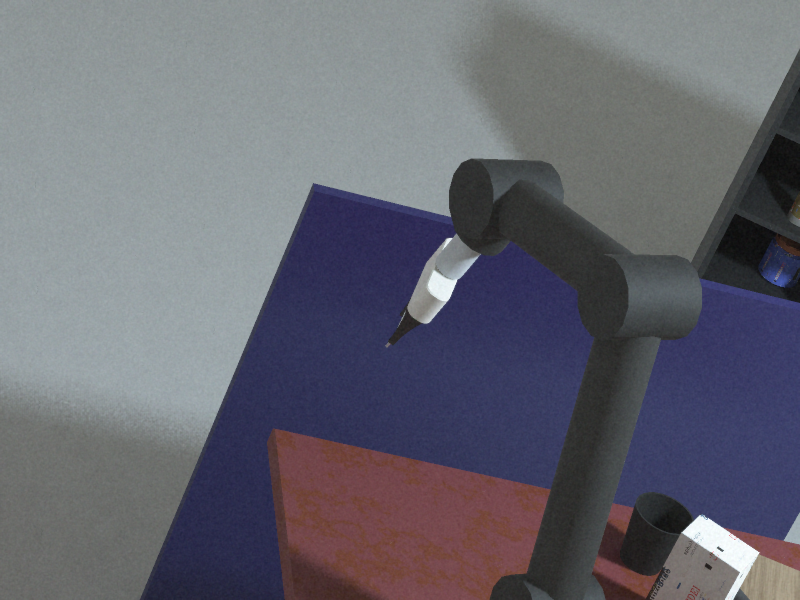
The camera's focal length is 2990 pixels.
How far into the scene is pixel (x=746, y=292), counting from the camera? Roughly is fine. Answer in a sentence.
Along the camera's viewing axis, pixel (x=746, y=292) is 14 ft out.
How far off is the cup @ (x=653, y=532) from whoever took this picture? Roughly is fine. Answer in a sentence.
The range from the camera to the cup @ (x=653, y=532) is 13 ft.
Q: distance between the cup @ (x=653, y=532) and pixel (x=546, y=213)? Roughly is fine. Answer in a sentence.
The distance of the cup @ (x=653, y=532) from pixel (x=546, y=213) is about 2 ft.
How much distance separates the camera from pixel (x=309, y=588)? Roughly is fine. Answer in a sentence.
Seen from the camera, pixel (x=309, y=588) lies at a depth of 13 ft.
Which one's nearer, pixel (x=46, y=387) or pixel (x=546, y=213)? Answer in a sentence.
Of pixel (x=46, y=387) and pixel (x=546, y=213), the camera is closer to pixel (x=546, y=213).
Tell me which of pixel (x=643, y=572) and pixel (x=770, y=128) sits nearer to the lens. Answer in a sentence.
Of pixel (x=643, y=572) and pixel (x=770, y=128), the one in front from the camera's view is pixel (x=643, y=572).
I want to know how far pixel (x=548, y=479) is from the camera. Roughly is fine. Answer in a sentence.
Pixel (x=548, y=479) has a depth from the camera of 15 ft.
